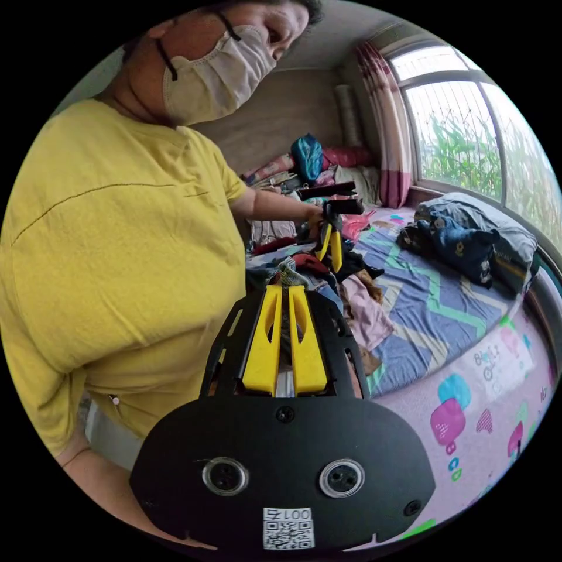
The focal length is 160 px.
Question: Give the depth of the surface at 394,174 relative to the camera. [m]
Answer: 1.32 metres

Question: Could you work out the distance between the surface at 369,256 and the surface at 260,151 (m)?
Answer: 2.12 metres

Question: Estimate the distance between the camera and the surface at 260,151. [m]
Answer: 1.82 metres

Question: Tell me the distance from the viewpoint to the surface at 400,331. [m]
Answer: 0.49 metres

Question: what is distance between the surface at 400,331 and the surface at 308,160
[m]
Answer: 1.95 metres

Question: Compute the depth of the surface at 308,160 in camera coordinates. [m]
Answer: 1.56 metres

